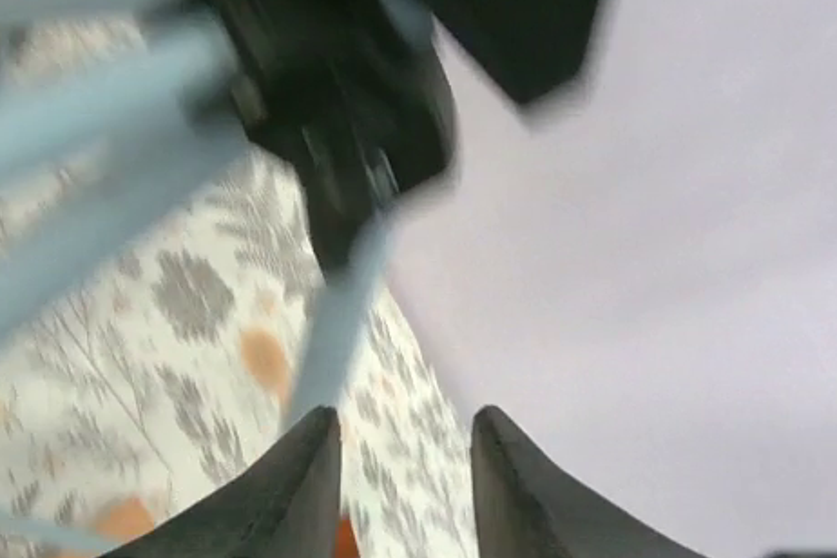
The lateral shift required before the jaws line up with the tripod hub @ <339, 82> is 1.0 centimeters left.
